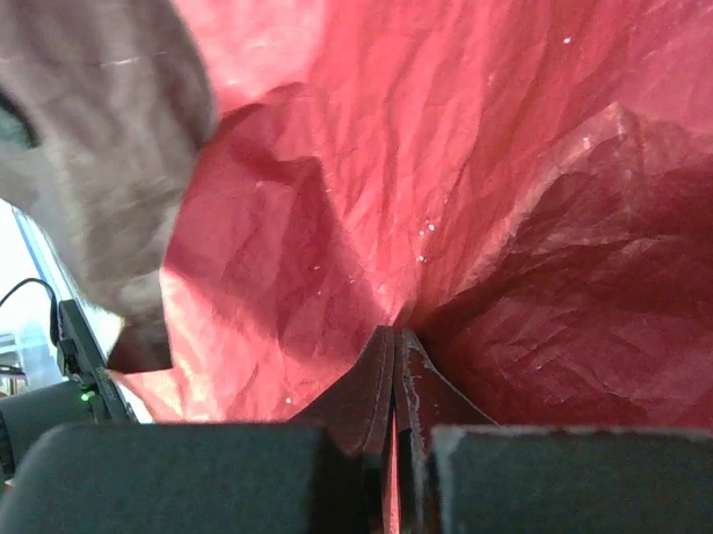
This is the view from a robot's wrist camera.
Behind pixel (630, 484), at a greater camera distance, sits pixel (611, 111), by 6.6 centimeters.
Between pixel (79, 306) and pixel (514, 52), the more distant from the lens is pixel (79, 306).
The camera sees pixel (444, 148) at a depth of 12.6 centimeters.
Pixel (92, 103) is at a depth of 18.4 centimeters.
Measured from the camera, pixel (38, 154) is 18.4 centimeters away.
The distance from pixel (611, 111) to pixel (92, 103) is 17.0 centimeters.
